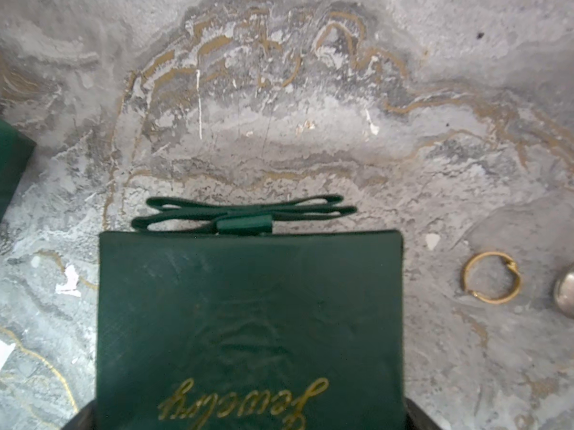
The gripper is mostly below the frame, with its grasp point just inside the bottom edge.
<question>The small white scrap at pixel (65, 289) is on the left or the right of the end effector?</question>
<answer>left</answer>
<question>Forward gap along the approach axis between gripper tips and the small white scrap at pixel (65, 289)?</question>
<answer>about 5.9 centimetres</answer>
